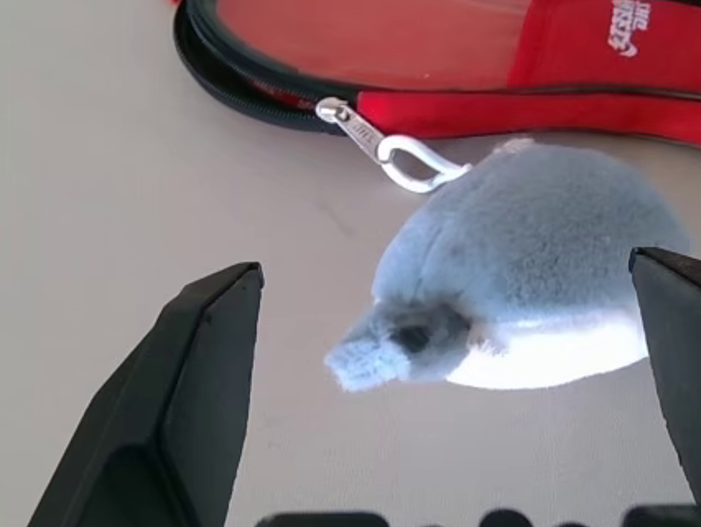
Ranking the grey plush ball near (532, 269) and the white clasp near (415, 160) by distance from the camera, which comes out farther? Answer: white clasp
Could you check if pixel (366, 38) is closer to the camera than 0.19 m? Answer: no
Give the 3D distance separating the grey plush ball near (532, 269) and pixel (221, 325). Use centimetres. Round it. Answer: 8
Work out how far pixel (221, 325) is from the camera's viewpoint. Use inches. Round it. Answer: 4
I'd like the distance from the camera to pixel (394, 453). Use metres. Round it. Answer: 0.20
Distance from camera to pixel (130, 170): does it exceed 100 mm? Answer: yes
